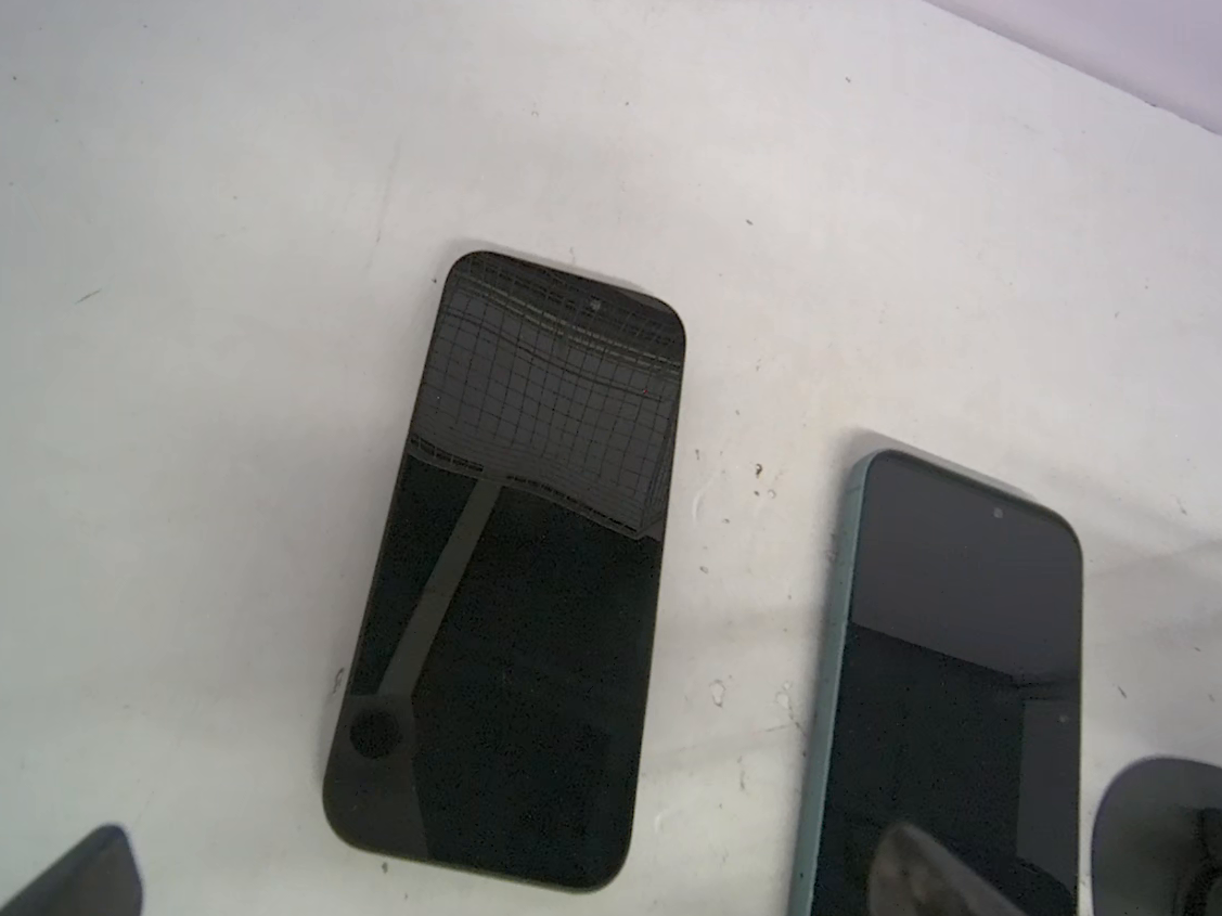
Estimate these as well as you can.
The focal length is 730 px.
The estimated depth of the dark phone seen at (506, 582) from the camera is 18.7 centimetres.
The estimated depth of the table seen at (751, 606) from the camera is 20.4 centimetres.
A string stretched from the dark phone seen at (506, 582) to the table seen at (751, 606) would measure 7.1 centimetres.
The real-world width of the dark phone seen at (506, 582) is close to 7.4 centimetres.
